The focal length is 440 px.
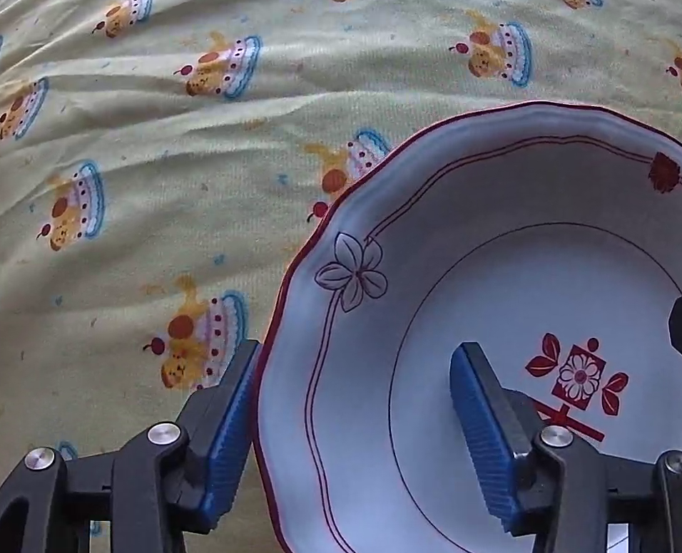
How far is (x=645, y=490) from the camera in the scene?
0.062 metres

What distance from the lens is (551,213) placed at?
0.415 feet

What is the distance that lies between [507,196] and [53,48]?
9.45 inches

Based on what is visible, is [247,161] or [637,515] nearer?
[637,515]

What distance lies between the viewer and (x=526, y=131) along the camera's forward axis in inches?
4.54

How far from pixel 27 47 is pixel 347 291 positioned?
242mm

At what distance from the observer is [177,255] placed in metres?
0.148

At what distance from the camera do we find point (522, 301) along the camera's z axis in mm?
128

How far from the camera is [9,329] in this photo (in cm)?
14.4

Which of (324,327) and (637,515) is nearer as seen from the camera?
(637,515)

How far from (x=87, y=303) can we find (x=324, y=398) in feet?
0.331

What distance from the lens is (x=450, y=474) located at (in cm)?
11.7

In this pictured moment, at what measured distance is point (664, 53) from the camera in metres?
0.158

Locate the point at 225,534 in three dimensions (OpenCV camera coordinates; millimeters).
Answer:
(-39, 87, 126)

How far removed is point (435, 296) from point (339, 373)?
0.038m

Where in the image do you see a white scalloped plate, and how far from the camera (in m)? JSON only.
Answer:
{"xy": [538, 239], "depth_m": 0.129}

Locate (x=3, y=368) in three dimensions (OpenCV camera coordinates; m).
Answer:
(-0.141, 0.042, 0.141)

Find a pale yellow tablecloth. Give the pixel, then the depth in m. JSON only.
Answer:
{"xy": [281, 110], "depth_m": 0.158}

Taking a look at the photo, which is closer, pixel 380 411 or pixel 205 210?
pixel 380 411
